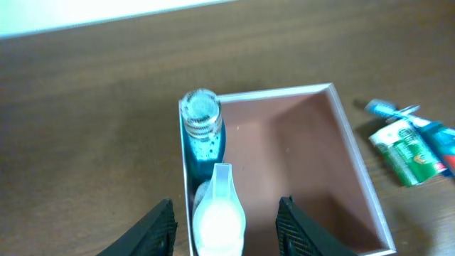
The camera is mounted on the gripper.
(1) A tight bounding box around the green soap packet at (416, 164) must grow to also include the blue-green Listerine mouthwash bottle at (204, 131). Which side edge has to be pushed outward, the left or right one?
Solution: Left
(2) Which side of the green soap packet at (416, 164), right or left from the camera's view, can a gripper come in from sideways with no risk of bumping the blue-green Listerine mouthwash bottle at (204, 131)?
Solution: Right
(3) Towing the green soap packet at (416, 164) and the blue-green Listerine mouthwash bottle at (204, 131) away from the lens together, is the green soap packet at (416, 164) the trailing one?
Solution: No
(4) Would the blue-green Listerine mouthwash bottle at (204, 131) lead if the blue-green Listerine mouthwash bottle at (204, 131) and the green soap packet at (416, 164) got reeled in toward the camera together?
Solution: Yes
